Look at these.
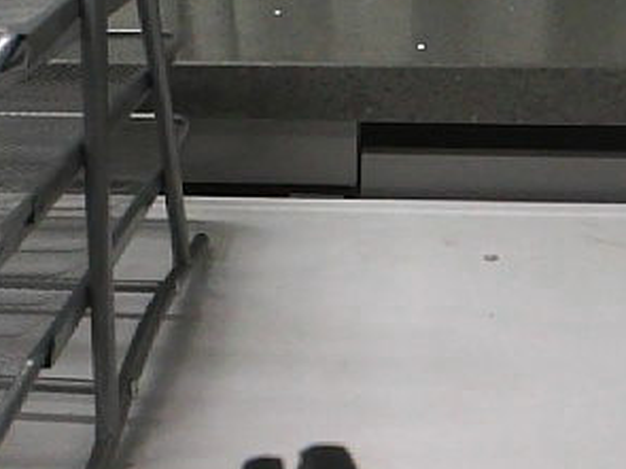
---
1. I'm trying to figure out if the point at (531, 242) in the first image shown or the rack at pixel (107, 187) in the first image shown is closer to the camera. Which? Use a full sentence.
Depth-wise, of the point at (531, 242) in the first image shown and the rack at pixel (107, 187) in the first image shown, the nearer is the rack at pixel (107, 187) in the first image shown.
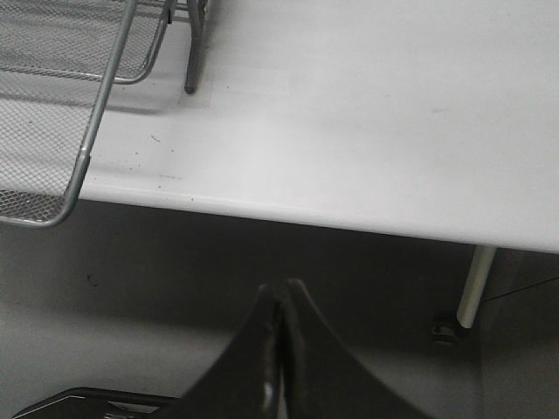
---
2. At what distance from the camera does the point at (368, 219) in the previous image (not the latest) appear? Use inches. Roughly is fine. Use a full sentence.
The depth at the point at (368, 219) in the previous image (not the latest) is 27 inches.
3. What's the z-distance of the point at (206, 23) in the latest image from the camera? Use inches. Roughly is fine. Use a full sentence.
Seen from the camera, the point at (206, 23) in the latest image lies at a depth of 18 inches.
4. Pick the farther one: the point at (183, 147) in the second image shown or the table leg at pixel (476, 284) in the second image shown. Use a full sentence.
As for the point at (183, 147) in the second image shown and the table leg at pixel (476, 284) in the second image shown, the farther away is the table leg at pixel (476, 284) in the second image shown.
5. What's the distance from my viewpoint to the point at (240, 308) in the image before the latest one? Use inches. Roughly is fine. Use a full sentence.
Seen from the camera, the point at (240, 308) in the image before the latest one lies at a depth of 23 inches.
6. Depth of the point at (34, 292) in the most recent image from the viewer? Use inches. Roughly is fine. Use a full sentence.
The z-distance from the camera to the point at (34, 292) in the most recent image is 42 inches.
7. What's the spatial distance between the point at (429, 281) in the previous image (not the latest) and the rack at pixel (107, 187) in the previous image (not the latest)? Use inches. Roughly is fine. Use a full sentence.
Measured in 3D, the distance from the point at (429, 281) in the previous image (not the latest) to the rack at pixel (107, 187) in the previous image (not the latest) is 9 inches.
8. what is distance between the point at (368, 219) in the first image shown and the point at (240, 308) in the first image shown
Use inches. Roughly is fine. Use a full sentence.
Taking depth into account, the point at (368, 219) in the first image shown and the point at (240, 308) in the first image shown are 6 inches apart.
